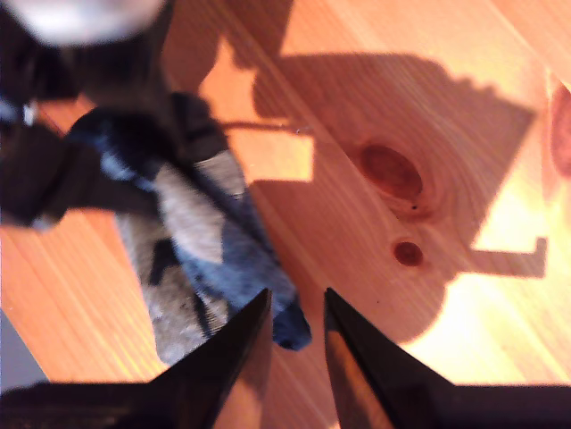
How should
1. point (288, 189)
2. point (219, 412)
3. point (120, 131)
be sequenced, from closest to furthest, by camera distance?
point (219, 412), point (120, 131), point (288, 189)

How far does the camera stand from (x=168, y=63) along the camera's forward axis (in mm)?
225

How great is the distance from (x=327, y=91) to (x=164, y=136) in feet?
0.273

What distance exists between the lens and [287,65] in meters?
0.209

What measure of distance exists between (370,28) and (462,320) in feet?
0.488

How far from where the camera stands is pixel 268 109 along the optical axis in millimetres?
213

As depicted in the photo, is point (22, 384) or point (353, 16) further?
point (22, 384)

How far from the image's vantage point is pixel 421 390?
0.058 meters

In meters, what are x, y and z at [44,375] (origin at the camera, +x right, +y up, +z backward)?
(-0.157, -0.103, -0.259)

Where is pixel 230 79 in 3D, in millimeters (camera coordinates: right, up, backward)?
(-32, 72, -217)

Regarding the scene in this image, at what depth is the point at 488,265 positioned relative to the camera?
0.632 feet

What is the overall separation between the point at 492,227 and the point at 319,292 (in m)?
0.089

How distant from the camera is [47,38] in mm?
112

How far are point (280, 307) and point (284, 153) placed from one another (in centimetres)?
8.0

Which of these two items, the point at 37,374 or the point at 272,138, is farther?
the point at 37,374

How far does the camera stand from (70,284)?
24.8 cm

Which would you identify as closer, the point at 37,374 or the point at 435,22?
the point at 435,22

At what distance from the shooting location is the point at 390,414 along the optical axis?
0.231 ft

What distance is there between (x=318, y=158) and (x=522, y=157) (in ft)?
0.309

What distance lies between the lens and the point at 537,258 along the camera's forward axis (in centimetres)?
18.8

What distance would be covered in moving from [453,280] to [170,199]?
0.139 m

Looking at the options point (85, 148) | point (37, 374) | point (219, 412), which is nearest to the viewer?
point (219, 412)

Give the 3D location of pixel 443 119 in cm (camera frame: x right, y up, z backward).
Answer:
(7.3, 4.5, -19.4)
